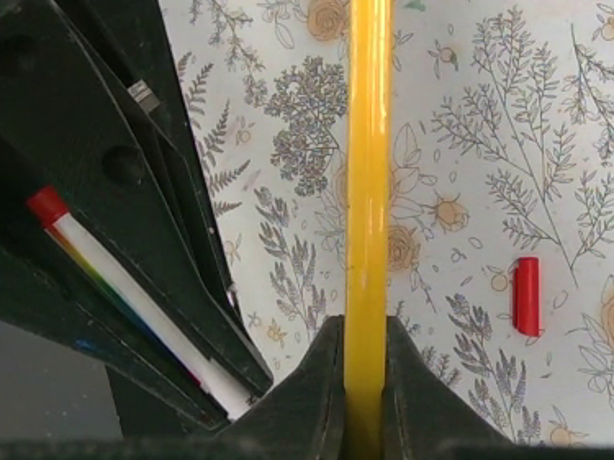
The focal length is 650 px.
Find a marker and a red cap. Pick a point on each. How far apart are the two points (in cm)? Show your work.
Marker: at (94, 257), depth: about 15.4 cm
Red cap: at (526, 274), depth: about 34.3 cm
Offset in the image plane: about 15.0 cm
Depth offset = 34.3 - 15.4 = 18.9 cm
Distance = sqrt(offset in the image plane^2 + depth offset^2) = sqrt(15.0^2 + 18.9^2) = 24.1 cm
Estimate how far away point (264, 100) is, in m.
0.410
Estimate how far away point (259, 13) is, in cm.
41.1
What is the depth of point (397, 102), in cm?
37.6
